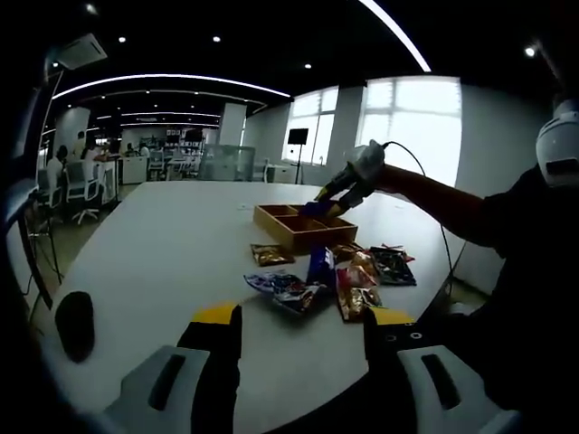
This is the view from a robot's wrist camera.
Compute the depth difference, the spot at pixel <330, 91> minus the spot at pixel <437, 151>. Reply in plain English.
Answer: With the spot at pixel <437, 151> set to zero depth, the spot at pixel <330, 91> sits at 137 cm.
How far off is the spot at pixel <353, 145> from the spot at pixel <301, 308>? Reply in plain English.
Answer: Going straight from the spot at pixel <301, 308> to the spot at pixel <353, 145> covers 321 cm.
Out of the spot at pixel <301, 308> and the spot at pixel <199, 198>, which is closer in? Reply in plain English.
Answer: Of the spot at pixel <301, 308> and the spot at pixel <199, 198>, nearest the camera position is the spot at pixel <301, 308>.
What distance is the spot at pixel <339, 155> from the camera at? Reply in plain English.
Answer: Relative to the camera, the spot at pixel <339, 155> sits at a depth of 322 cm.
